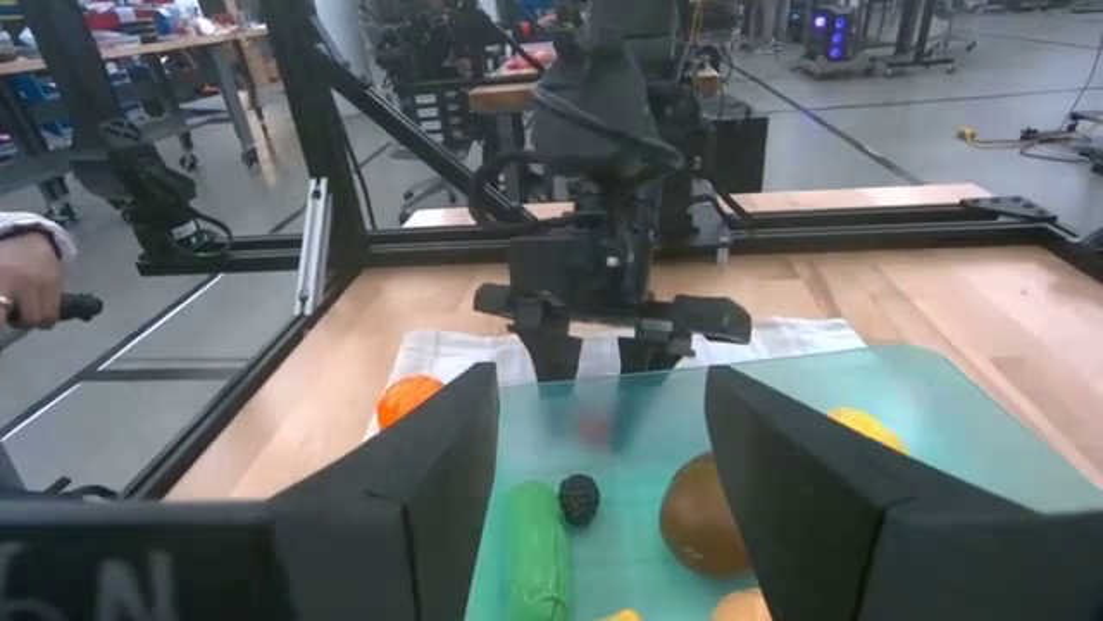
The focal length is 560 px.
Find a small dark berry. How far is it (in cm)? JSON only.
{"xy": [579, 494], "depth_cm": 30.4}
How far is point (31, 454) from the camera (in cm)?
172.4
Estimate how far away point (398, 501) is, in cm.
5.9
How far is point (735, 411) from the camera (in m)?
0.093
